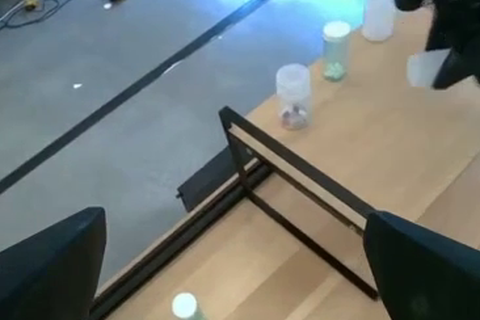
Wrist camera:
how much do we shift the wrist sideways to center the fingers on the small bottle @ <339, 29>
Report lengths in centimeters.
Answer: Right 13.0 centimeters.
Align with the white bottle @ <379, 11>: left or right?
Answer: Right.
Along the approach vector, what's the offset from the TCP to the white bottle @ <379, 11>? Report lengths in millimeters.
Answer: Around 399 millimeters.
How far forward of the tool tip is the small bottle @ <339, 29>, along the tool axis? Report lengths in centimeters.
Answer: Around 34.7 centimeters.
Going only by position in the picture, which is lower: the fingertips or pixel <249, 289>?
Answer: Pixel <249, 289>.
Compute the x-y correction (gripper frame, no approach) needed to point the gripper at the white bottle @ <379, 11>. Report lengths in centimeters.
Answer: Right 18.9 centimeters, then up 4.9 centimeters.
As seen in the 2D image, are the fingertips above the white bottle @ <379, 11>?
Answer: No.
